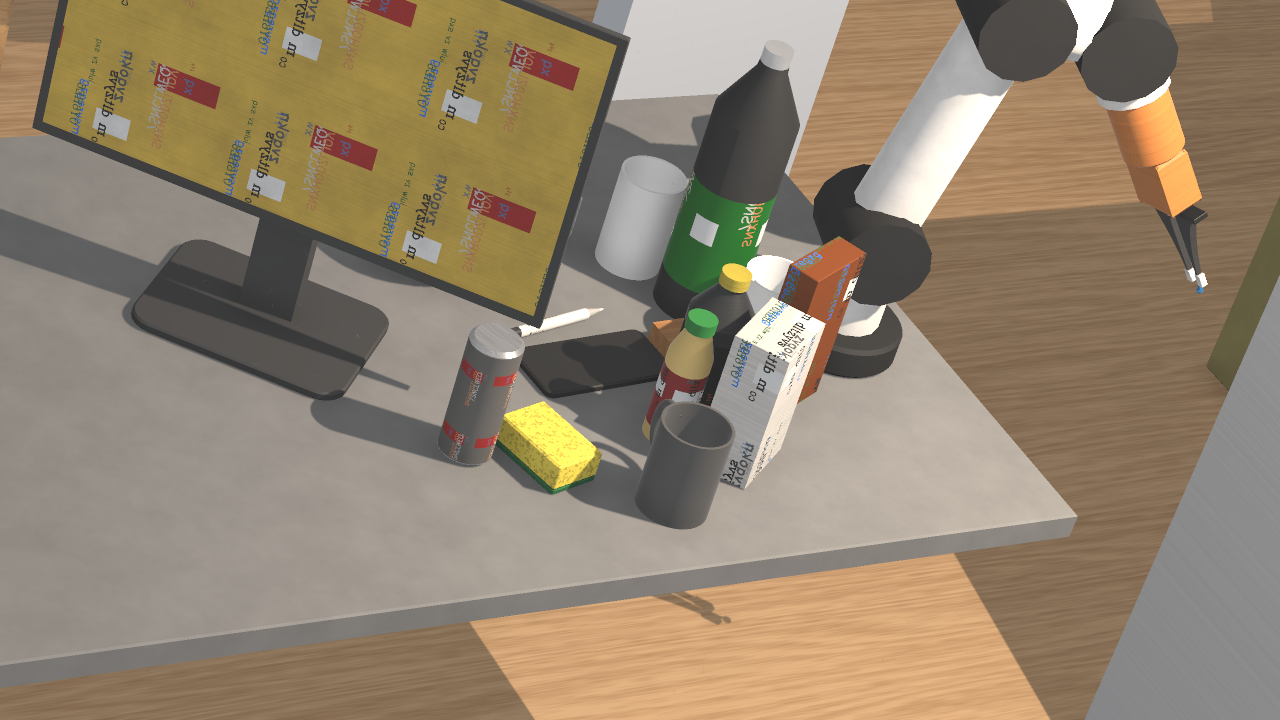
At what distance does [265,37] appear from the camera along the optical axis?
353.7 cm

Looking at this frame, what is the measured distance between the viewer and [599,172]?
4.09 meters

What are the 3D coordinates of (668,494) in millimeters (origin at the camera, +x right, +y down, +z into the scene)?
(27, 126, 3592)

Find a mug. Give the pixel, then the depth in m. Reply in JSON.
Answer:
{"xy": [683, 463], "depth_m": 3.570}

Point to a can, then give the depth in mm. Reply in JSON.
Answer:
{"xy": [481, 394], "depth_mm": 3554}

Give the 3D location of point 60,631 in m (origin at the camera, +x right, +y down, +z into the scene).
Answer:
(-0.492, 0.230, 3.262)

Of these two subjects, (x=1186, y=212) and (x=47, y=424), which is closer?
(x=47, y=424)

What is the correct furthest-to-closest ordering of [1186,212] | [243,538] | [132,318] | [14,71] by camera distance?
[14,71]
[1186,212]
[132,318]
[243,538]

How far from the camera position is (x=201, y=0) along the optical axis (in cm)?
353.7

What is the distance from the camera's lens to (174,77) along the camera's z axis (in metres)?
3.59

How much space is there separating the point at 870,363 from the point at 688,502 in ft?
1.23

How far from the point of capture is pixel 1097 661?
15.803 ft

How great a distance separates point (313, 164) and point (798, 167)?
207.8 cm

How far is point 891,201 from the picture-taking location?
380.9cm

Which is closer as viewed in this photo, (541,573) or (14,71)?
(541,573)

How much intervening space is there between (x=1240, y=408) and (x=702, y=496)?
960 mm

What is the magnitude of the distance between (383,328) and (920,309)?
1762 millimetres

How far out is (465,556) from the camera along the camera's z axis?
3.49m

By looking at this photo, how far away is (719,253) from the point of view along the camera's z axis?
12.625ft
